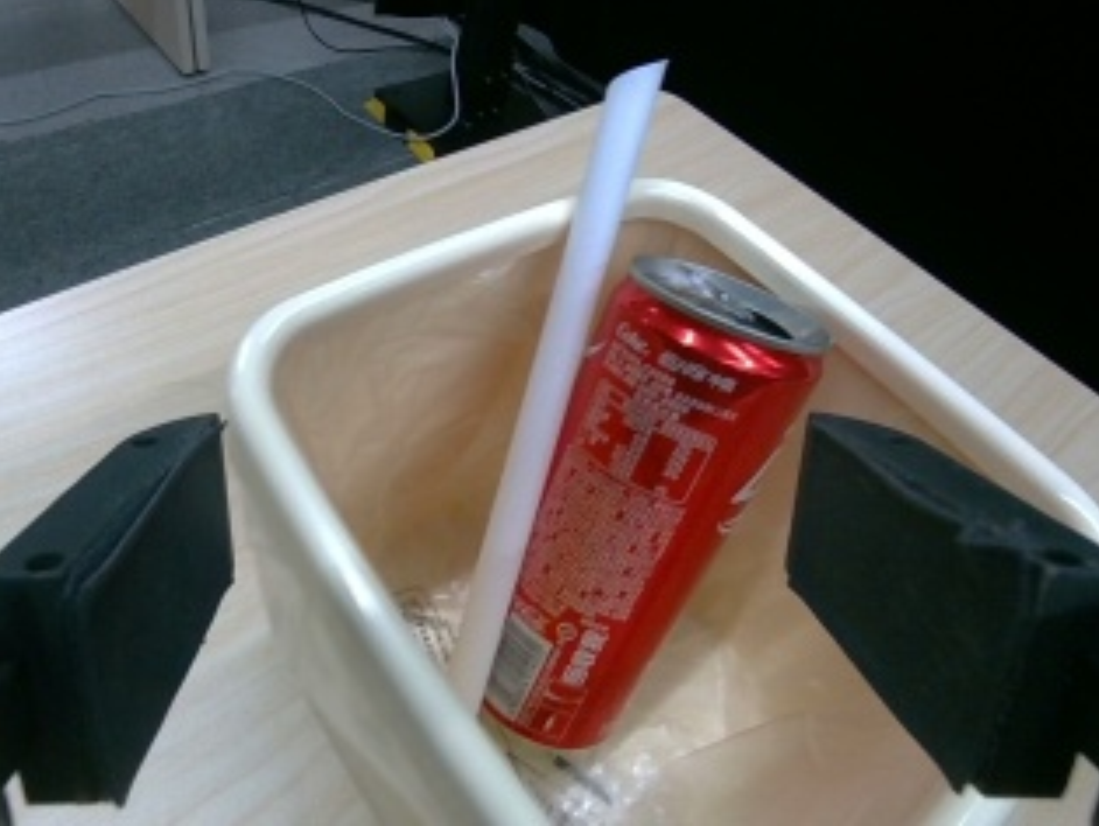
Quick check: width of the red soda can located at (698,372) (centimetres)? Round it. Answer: 5 cm
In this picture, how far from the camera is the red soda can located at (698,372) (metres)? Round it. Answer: 0.18 m
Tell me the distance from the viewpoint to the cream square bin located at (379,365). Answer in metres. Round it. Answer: 0.20 m
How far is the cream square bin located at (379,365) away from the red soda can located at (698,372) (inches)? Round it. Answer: 3 in
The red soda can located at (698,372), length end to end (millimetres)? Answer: 148 mm
